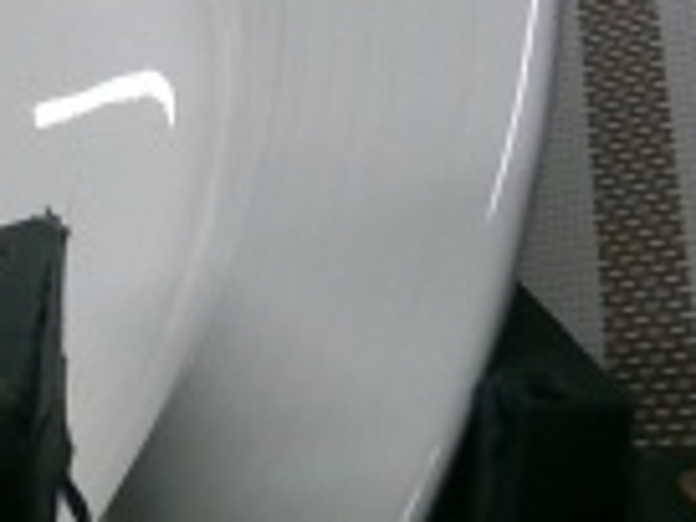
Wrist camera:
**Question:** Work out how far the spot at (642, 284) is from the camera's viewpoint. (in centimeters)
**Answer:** 16.7 centimeters.

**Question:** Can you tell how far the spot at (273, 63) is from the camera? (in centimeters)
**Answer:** 9.1 centimeters.

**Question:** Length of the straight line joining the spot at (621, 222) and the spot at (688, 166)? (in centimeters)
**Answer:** 1.2 centimeters.

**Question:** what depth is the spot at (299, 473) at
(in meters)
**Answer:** 0.079 meters.

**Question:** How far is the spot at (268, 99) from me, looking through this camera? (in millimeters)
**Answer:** 90 millimeters.

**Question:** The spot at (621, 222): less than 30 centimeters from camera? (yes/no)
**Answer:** Yes.

